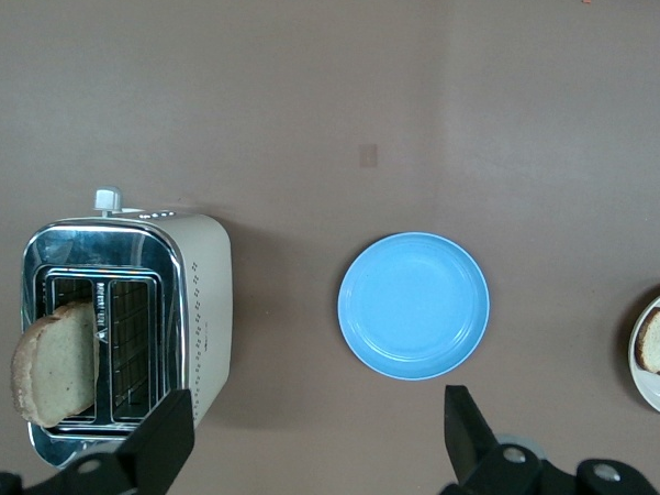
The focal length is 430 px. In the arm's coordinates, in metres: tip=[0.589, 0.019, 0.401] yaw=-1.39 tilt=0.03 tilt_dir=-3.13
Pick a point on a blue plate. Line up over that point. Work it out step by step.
Blue plate: at (413, 304)
Where the gripper would land: (342, 247)
Offset right in the picture ~ 0.093 m
Offset up in the picture ~ -0.078 m
Picture right, in the arm's axes = (cos(yaw), sin(yaw)) = (cos(-1.39), sin(-1.39)) = (0.180, -0.984)
Picture up, in the arm's axes = (-sin(yaw), cos(yaw)) = (0.984, 0.180)
Move = offset right * picture right + offset up * picture up = 0.093 * (0.180, -0.984) + (-0.078) * (0.984, 0.180) = (-0.060, -0.106) m
Target = tip + move = (0.589, 0.019) + (-0.060, -0.106) = (0.529, -0.087) m
Length of the move = sqrt((-0.060)**2 + (-0.106)**2) = 0.122 m
Lined up before the move (within 0.02 m)? 0.122 >= 0.02, so no
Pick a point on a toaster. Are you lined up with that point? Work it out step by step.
Toaster: at (197, 297)
Where the gripper would land: (342, 247)
Offset right in the picture ~ -0.144 m
Offset up in the picture ~ -0.028 m
Picture right, in the arm's axes = (cos(yaw), sin(yaw)) = (cos(-1.39), sin(-1.39)) = (0.180, -0.984)
Picture up, in the arm's axes = (-sin(yaw), cos(yaw)) = (0.984, 0.180)
Move = offset right * picture right + offset up * picture up = -0.144 * (0.180, -0.984) + (-0.028) * (0.984, 0.180) = (-0.053, 0.137) m
Target = tip + move = (0.589, 0.019) + (-0.053, 0.137) = (0.536, 0.156) m
Length of the move = sqrt((-0.053)**2 + 0.137**2) = 0.147 m
Lined up (within 0.02 m)? 0.147 >= 0.02, so no
